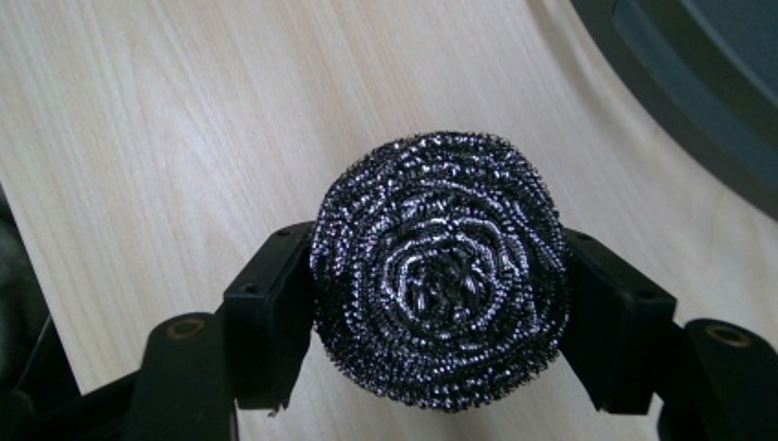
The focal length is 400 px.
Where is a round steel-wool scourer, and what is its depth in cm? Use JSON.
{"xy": [439, 250], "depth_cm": 7.5}
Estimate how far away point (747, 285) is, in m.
0.148
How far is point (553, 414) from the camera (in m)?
0.148
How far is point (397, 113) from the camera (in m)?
0.156
